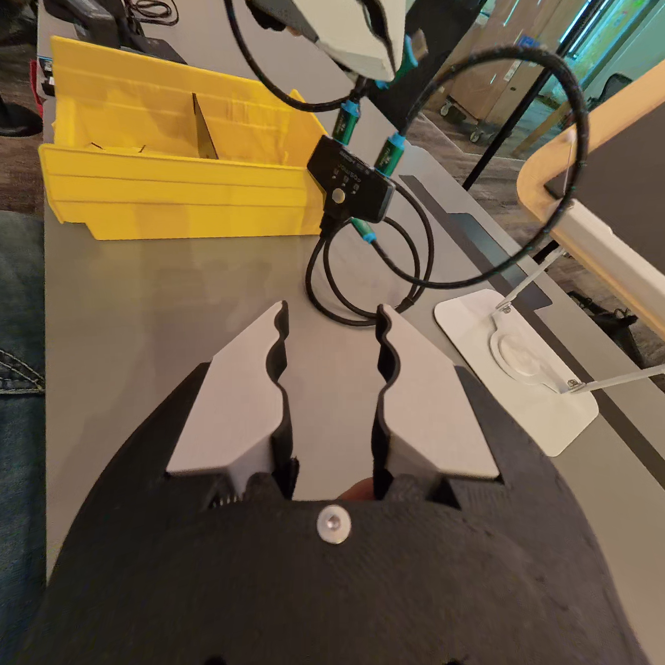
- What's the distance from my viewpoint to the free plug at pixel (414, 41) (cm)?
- ~18.5 cm.
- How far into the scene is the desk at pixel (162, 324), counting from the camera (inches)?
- ~10.6 in.
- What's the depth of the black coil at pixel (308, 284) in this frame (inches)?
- ~13.3 in.
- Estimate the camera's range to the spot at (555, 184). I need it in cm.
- ~28.1 cm.
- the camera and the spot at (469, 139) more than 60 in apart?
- Yes.
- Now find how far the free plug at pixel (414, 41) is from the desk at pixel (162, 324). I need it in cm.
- ~29.9 cm.
